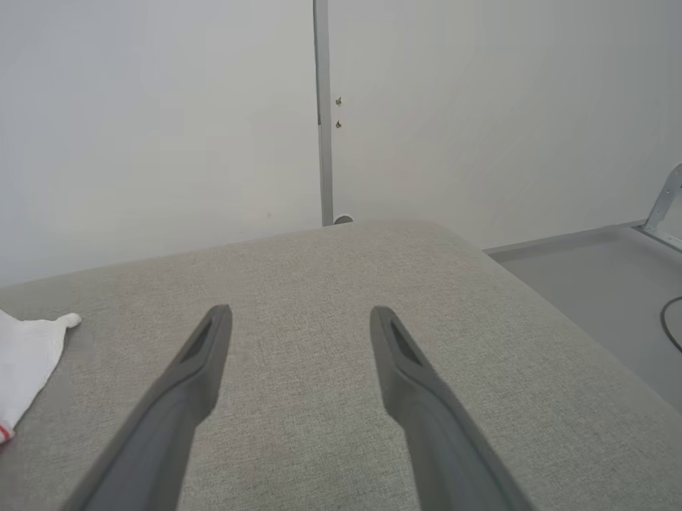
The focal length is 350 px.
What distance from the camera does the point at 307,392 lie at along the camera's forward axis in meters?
0.249

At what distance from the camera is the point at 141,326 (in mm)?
297

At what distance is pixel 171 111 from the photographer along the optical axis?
1.568 feet

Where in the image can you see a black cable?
(677, 345)

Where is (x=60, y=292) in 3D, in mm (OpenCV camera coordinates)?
(-302, 40, 345)

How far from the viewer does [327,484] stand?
201 millimetres

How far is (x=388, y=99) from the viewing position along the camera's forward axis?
64.9cm

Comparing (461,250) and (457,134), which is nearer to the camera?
(461,250)

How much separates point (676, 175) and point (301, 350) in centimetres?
119.2

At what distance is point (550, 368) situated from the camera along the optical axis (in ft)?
0.912

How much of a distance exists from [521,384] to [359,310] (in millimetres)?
131

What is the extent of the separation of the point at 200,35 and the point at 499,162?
2.099ft

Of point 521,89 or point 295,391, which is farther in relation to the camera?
point 521,89

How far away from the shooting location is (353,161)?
689 mm

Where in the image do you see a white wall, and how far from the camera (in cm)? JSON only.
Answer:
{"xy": [127, 107], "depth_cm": 45.4}

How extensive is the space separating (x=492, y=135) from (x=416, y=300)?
1.856ft

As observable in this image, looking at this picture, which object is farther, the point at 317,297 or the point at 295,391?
the point at 317,297

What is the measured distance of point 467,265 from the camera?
397mm

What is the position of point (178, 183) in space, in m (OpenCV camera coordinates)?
(-0.254, -0.114, 0.530)
